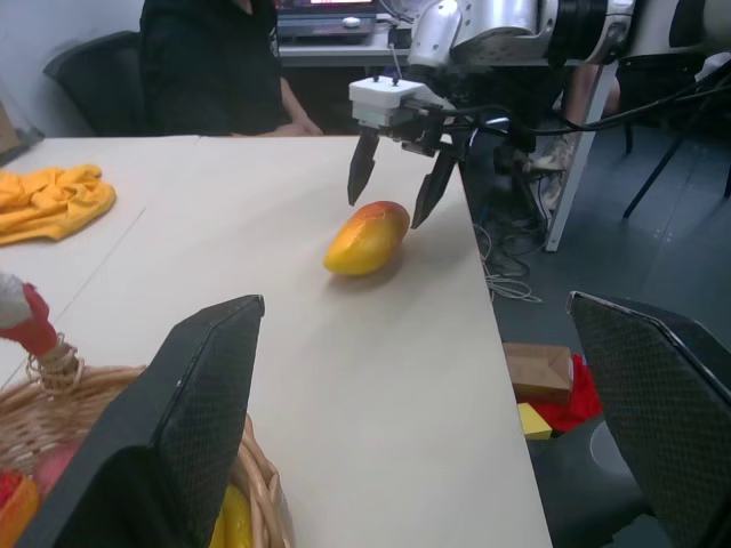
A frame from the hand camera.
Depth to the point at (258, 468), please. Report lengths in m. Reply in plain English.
The estimated depth of the point at (258, 468) from the camera is 0.218 metres.
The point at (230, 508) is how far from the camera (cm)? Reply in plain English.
The z-distance from the camera to the point at (230, 508) is 22.4 centimetres.
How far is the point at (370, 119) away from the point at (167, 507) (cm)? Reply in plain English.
As the crow flies, the point at (370, 119) to the point at (167, 507) is 34.1 centimetres.
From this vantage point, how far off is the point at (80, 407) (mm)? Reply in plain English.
The point at (80, 407) has a depth from the camera of 239 millimetres.
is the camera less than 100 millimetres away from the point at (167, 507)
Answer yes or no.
Yes
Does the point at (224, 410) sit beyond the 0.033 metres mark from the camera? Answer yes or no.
Yes
